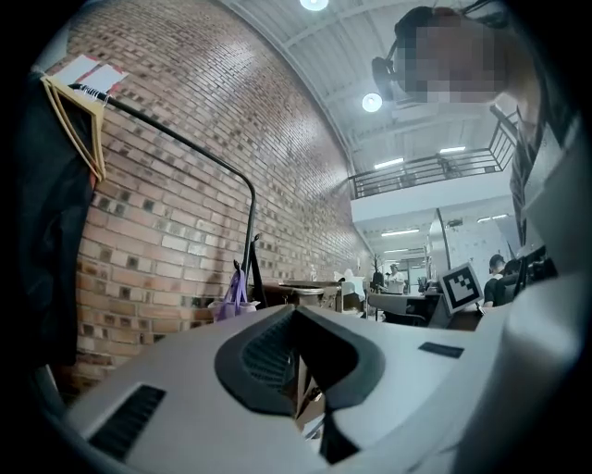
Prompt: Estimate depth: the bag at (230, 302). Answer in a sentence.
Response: Seen from the camera, the bag at (230, 302) lies at a depth of 1.6 feet.

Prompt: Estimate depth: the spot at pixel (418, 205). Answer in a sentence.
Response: Seen from the camera, the spot at pixel (418, 205) lies at a depth of 9.2 feet.

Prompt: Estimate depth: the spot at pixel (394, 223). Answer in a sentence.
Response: Seen from the camera, the spot at pixel (394, 223) lies at a depth of 11.5 feet.

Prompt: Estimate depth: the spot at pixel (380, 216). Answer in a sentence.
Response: Seen from the camera, the spot at pixel (380, 216) lies at a depth of 10.8 feet.

